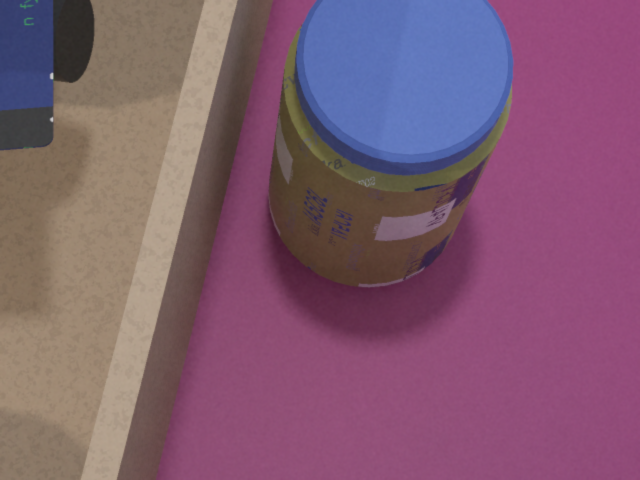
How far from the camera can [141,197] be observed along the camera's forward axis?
2.080 ft

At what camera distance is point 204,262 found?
1.982 feet

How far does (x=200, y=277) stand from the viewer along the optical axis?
0.600 meters

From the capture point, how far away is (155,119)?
644 mm

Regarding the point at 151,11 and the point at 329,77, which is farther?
the point at 151,11

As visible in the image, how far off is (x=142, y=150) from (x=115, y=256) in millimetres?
42

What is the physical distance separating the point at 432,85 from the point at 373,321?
0.138 metres

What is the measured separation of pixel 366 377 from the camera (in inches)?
24.52

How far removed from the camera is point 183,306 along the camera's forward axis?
1.785ft

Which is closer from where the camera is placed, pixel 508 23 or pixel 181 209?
pixel 181 209

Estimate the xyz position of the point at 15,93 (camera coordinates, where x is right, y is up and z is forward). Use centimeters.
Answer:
(-9.2, 4.4, 51.7)

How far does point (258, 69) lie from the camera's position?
656 millimetres

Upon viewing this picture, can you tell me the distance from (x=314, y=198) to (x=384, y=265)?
2.10 inches

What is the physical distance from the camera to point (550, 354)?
0.631 m

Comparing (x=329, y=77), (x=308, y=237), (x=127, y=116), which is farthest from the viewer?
(x=127, y=116)

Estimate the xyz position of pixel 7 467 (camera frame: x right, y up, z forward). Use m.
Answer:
(-0.109, -0.079, 0.601)

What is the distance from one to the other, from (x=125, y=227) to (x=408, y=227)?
121 mm
